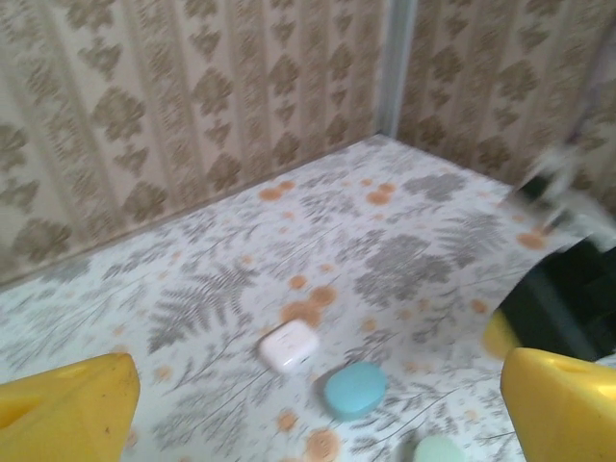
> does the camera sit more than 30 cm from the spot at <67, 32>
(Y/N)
Y
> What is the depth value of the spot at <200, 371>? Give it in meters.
0.373 m from the camera.
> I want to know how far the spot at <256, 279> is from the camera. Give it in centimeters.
47.7 cm, roughly.
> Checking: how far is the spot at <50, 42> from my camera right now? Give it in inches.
Looks like 16.2 in.
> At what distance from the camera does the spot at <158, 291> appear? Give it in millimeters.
It's roughly 457 mm from the lens.
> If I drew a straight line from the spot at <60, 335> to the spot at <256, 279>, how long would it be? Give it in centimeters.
Straight line: 22.2 cm.
